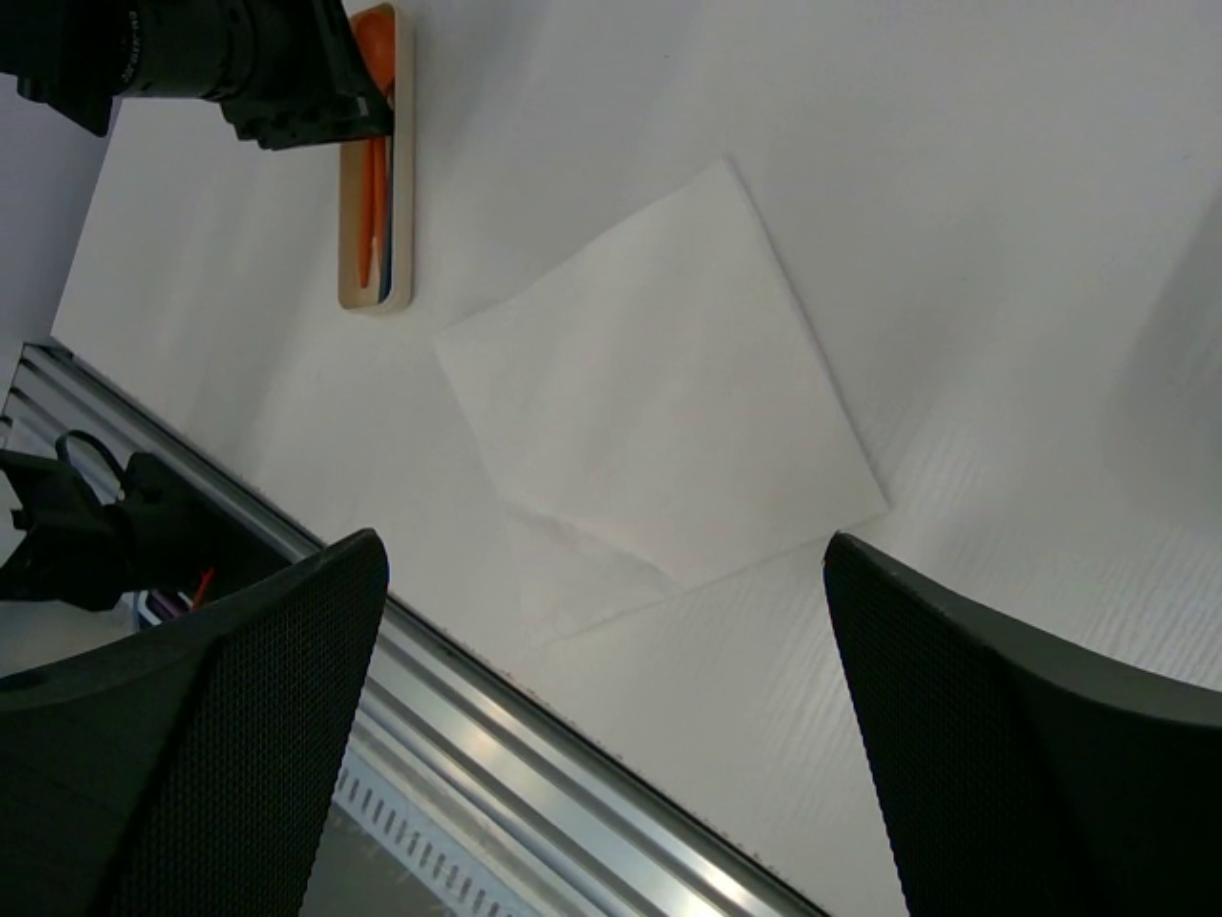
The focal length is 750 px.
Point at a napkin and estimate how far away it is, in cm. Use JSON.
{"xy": [659, 392], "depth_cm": 39.9}
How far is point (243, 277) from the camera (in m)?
0.558
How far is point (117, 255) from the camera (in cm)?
63.3
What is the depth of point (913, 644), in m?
0.105
